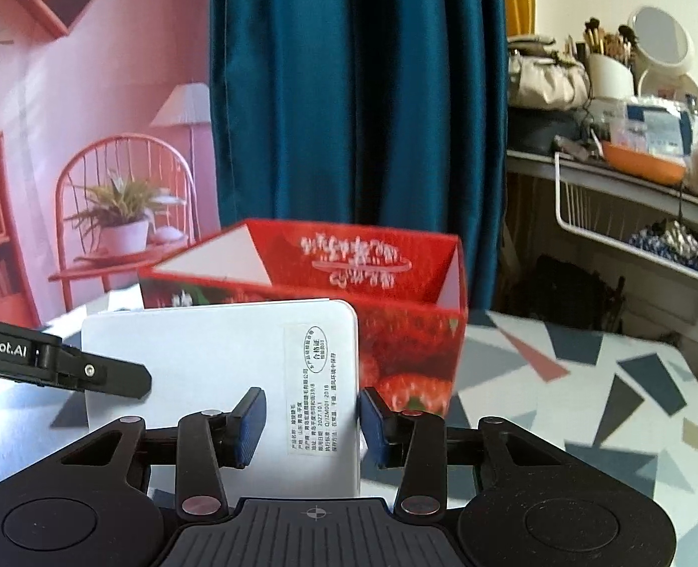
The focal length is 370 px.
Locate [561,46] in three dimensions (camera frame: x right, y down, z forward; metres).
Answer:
(0.595, -0.649, 0.744)

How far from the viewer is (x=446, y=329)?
263 mm

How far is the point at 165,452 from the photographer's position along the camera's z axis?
75 millimetres

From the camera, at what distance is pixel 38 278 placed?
78.8 cm

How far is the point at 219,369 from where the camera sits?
0.157 m

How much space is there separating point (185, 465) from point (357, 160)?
1.889 feet

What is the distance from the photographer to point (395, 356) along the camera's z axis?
28.2 centimetres

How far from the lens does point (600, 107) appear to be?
2.167 ft

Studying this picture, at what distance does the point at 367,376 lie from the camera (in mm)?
296

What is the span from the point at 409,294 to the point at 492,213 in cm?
23.2

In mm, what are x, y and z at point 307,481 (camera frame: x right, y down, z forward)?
(-16, 82, 140)

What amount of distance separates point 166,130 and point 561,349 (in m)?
1.066

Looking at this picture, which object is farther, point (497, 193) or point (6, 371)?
point (497, 193)

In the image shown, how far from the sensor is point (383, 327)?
27.6cm

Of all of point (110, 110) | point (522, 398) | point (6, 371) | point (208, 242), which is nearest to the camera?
point (6, 371)

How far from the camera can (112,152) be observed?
83.4 centimetres

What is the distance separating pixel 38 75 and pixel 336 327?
1.119 m

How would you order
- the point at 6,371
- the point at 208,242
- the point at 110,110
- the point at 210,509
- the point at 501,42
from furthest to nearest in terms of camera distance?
1. the point at 110,110
2. the point at 501,42
3. the point at 208,242
4. the point at 6,371
5. the point at 210,509

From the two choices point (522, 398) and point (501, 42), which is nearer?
point (522, 398)

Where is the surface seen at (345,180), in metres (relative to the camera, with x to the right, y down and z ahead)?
(-0.004, -0.162, 0.577)

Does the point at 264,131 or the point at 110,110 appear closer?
the point at 264,131

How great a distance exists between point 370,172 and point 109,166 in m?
0.746

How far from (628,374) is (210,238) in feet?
1.909
